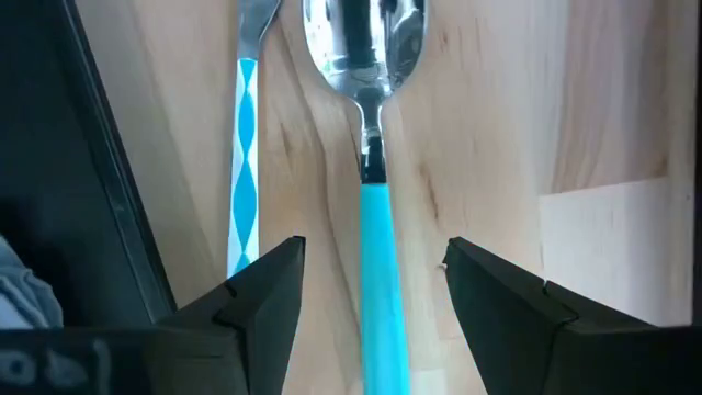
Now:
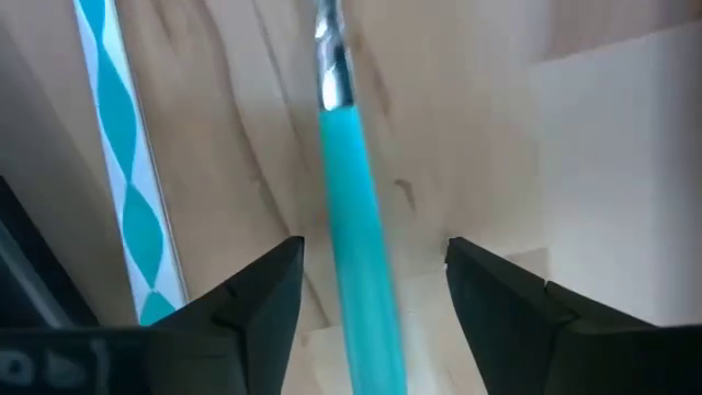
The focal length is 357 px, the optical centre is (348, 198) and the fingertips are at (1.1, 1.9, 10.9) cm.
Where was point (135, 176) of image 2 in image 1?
[248, 248]
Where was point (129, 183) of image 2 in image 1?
[243, 253]
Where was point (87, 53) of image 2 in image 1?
[234, 166]
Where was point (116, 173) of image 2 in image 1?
[235, 247]
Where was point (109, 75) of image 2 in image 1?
[246, 178]
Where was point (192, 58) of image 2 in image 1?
[301, 168]
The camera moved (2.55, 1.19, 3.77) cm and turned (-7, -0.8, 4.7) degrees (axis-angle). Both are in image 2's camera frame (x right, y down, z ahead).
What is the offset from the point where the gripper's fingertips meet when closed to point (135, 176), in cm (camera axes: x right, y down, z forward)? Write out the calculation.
In image 1: (248, 248)
Lens distortion: small
With the camera's turn undone = (248, 248) rotated by (7, 0.8, -4.7) degrees = (257, 212)
Parallax in x = 257 - 135 = 122 px
Pixels from centre = 257 - 348 = -91 px
Depth = (focal length × move right - pixels from centre × move ahead) / parallax = (357 × 2.55 - (-91) × 3.77) / 122 = (910.35 - (-343.07)) / 122 = 1253.42 / 122 = 10.3 cm
Right of the camera = (x - centre x) × depth / focal length = (135 - 348) × 10.3 / 357 = -6.1 cm
Down from the camera = (y - centre y) × depth / focal length = (176 - 198) × 10.3 / 357 = -0.6 cm
From the fingertips = (right, down, depth) - fingertips = (-6.1, -0.6, 10.3) - (1.1, 1.9, 10.9) = (-7.2, -2.5, -0.6) cm
Between the fingers? no
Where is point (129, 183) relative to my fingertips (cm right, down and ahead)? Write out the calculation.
In image 1: (243, 253)
Lens distortion: small
With the camera's turn undone = (243, 253) rotated by (7, 0.8, -4.7) degrees = (253, 217)
Parallax in x = 253 - 129 = 124 px
Pixels from centre = 253 - 348 = -95 px
Depth = (focal length × move right - pixels from centre × move ahead) / parallax = (357 × 2.55 - (-95) × 3.77) / 124 = (910.35 - (-358.15)) / 124 = 1268.5 / 124 = 10.2 cm
Right of the camera = (x - centre x) × depth / focal length = (129 - 348) × 10.2 / 357 = -6.3 cm
Down from the camera = (y - centre y) × depth / focal length = (183 - 198) × 10.2 / 357 = -0.4 cm
From the fingertips = (right, down, depth) - fingertips = (-6.3, -0.4, 10.2) - (1.1, 1.9, 10.9) = (-7.4, -2.3, -0.7) cm
Between the fingers? no
